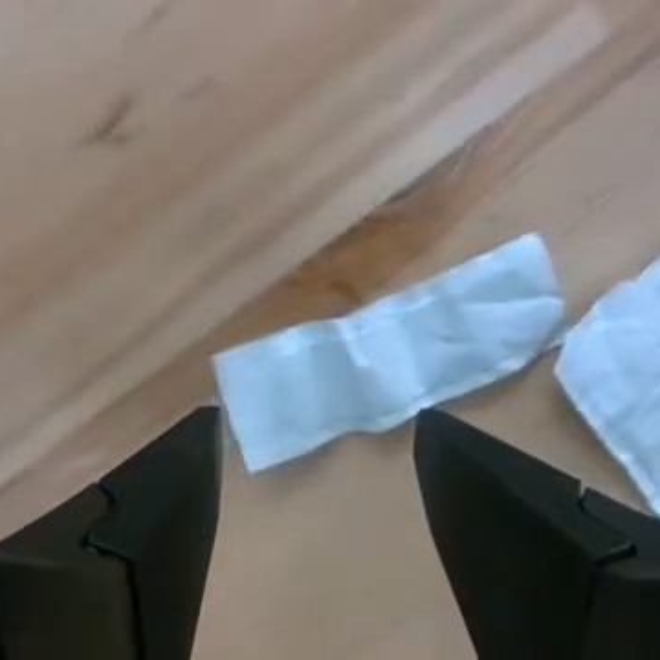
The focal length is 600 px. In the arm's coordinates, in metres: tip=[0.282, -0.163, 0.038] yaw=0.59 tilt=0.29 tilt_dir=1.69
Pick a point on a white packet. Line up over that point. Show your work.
White packet: at (391, 349)
Going straight down, the gripper lands at: (289, 404)
Gap right in the picture ≈ 0.023 m
Gap up in the picture ≈ 0.013 m
Picture right, in the arm's axes = (cos(yaw), sin(yaw)) = (cos(0.59), sin(0.59)) = (0.831, 0.556)
Picture up, in the arm's axes = (-sin(yaw), cos(yaw)) = (-0.556, 0.831)
Move = gap right × picture right + gap up × picture up = 0.023 × (0.831, 0.556) + 0.013 × (-0.556, 0.831) = (0.012, 0.024) m
Goal = tip + move = (0.282, -0.163) + (0.012, 0.024) = (0.294, -0.139) m
Length of the move = √(0.012² + 0.024²) = 0.027 m
Already lined up (within 0.02 m)? 0.027 ≥ 0.02, so no
